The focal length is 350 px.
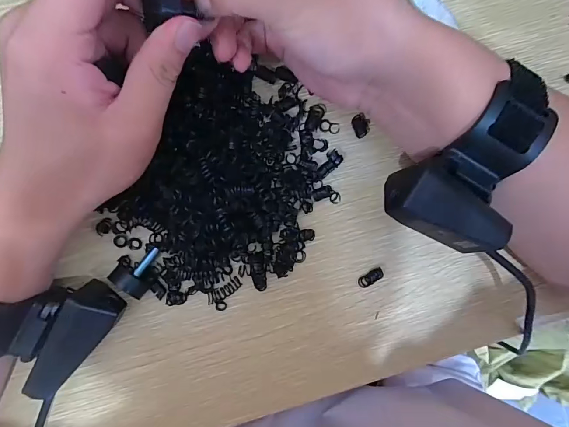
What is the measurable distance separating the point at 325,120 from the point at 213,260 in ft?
0.403

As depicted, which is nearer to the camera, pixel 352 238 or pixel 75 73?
pixel 75 73

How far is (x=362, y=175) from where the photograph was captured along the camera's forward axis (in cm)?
24.5

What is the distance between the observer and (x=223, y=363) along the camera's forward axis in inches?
9.74

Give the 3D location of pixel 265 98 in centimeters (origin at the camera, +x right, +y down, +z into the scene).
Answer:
(-1.3, -7.7, 23.2)

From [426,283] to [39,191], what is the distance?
24.5cm

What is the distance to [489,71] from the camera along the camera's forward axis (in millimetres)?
176

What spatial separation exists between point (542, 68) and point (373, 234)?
0.170m

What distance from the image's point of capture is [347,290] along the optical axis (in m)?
0.250

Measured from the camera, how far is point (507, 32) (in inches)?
9.69

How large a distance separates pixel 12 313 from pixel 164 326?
87 millimetres

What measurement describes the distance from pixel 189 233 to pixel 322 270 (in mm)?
96

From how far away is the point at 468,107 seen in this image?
6.93 inches

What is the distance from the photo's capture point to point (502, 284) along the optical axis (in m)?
0.260

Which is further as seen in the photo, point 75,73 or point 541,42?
point 541,42

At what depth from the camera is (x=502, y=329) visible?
26.6 cm

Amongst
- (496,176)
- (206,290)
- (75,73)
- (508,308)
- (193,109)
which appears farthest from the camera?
(508,308)

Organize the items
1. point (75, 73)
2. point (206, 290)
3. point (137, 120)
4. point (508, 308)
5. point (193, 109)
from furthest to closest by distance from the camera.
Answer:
point (508, 308), point (206, 290), point (193, 109), point (137, 120), point (75, 73)

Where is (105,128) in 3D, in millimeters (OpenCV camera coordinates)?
(-80, -38, 157)

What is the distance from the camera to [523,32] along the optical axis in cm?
24.7

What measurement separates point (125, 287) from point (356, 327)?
0.160 m

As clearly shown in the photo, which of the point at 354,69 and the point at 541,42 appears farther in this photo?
the point at 541,42

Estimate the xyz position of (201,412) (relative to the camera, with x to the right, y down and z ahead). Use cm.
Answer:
(-5.9, 14.2, 24.9)
